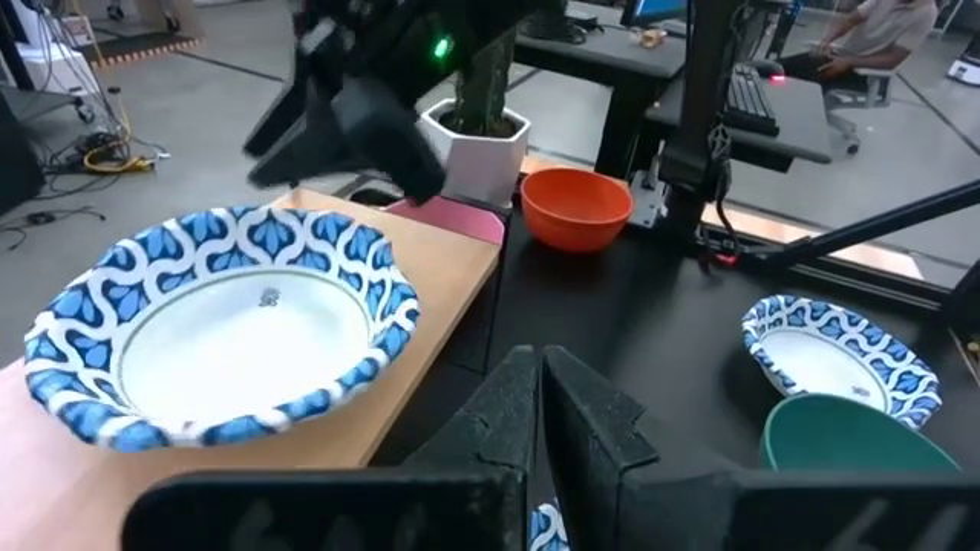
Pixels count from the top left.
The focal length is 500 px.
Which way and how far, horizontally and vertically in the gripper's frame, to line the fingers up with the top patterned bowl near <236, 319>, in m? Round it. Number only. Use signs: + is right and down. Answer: (-0.17, 0.07)
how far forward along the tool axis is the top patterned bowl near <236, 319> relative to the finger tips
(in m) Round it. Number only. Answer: 0.18
